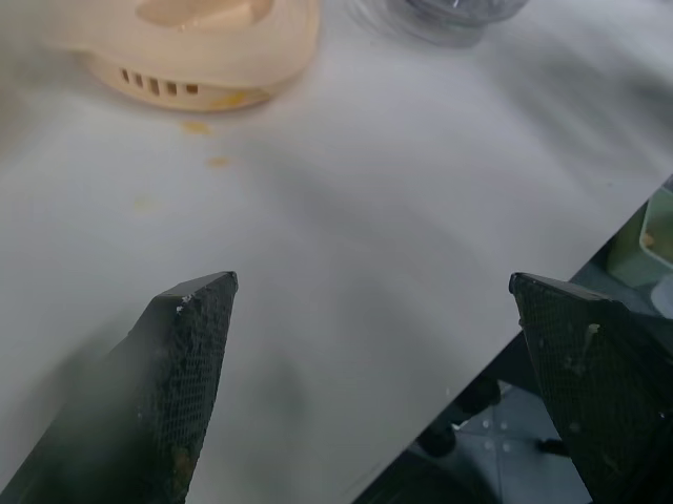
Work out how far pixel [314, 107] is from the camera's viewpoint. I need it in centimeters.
22.1 cm
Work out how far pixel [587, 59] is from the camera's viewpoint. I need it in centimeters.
31.3 cm
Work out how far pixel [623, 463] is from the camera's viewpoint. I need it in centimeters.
6.3 cm
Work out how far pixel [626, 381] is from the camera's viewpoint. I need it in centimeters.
6.2 cm
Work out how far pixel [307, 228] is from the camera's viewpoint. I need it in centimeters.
18.1 cm
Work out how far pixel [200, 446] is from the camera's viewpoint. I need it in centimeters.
7.7 cm
